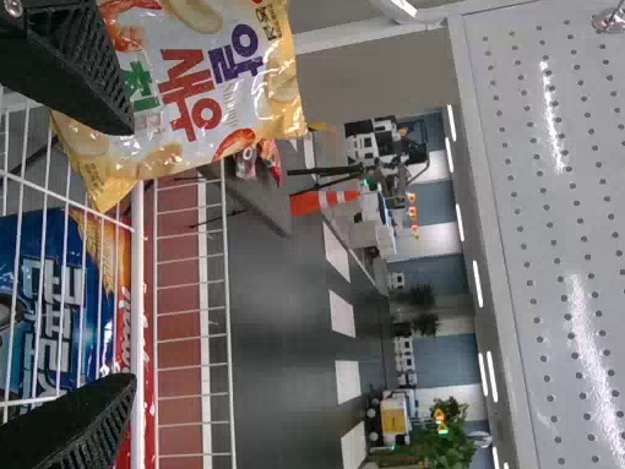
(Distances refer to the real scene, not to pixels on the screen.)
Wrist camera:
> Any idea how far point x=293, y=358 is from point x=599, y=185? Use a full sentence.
The direct distance between point x=293, y=358 and point x=599, y=185 works out to 152.9 inches.
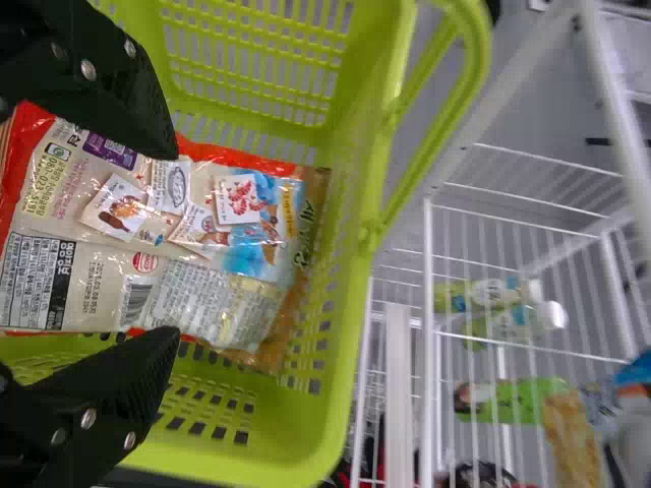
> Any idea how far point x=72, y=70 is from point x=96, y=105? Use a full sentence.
The direct distance between point x=72, y=70 and point x=96, y=105 works out to 0.6 inches.
